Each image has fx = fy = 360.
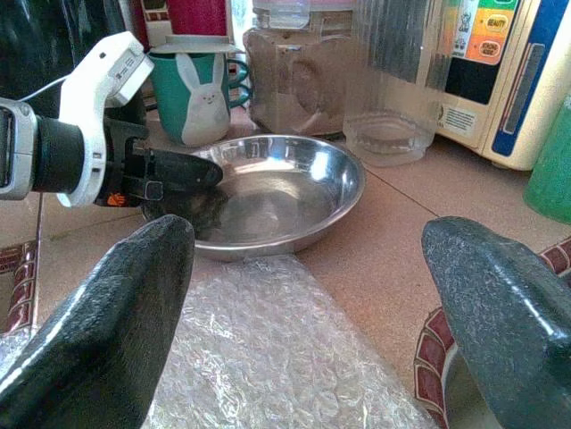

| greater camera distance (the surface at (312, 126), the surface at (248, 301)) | The surface at (312, 126) |
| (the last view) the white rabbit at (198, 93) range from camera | 350 mm |
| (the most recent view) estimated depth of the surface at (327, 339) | 165 mm |
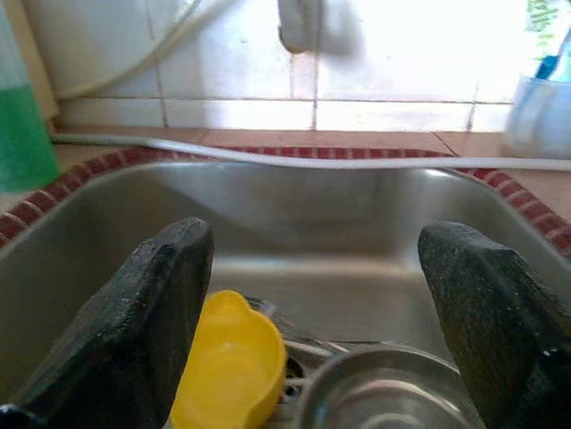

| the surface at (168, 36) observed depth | 388 mm |
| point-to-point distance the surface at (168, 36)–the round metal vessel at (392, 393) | 419 mm |
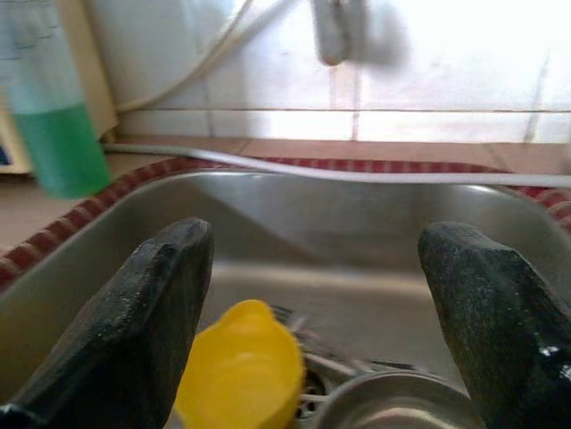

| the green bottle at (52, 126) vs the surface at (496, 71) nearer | The green bottle at (52, 126) |
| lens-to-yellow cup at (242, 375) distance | 301 mm |
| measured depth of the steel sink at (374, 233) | 382 mm |
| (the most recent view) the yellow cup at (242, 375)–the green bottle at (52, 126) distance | 263 mm |
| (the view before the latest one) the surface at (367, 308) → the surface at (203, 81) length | 318 mm |
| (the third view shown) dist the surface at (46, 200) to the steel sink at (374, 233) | 325 mm |
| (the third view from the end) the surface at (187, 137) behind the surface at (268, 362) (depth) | 214 mm |
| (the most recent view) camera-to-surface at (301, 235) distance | 405 mm |
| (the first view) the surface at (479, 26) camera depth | 291 mm |
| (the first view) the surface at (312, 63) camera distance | 338 mm |
